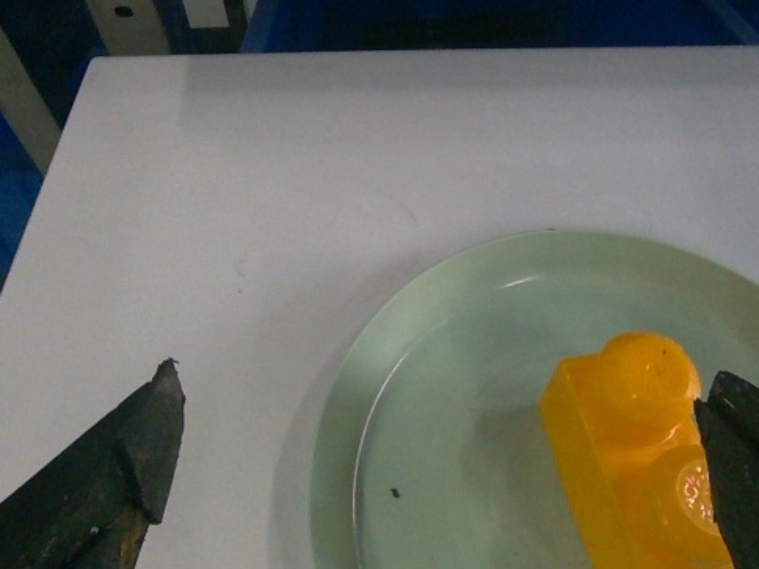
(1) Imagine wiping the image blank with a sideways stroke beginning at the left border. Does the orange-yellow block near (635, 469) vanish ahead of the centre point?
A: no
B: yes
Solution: A
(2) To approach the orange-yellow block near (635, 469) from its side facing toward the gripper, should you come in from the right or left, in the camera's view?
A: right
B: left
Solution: B
